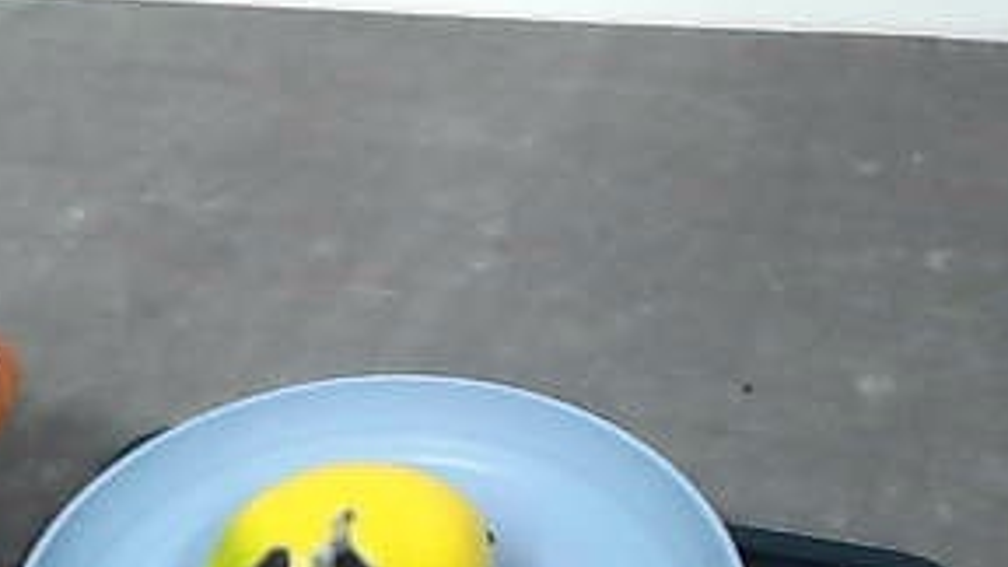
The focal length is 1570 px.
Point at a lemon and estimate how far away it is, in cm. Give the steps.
Position in the image: (414, 526)
Edge pixels: (224, 528), (492, 560)
Size in pixels = √((492 - 224)² + (560 - 528)²) = 270 px
Physical size ≈ 7.0 cm
Depth = focal length × physical size / size in pixels = 1570 × 7.0 / 270 = 40.7 cm
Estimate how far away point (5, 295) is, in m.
0.622
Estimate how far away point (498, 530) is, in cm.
46.0
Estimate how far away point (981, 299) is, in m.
0.554
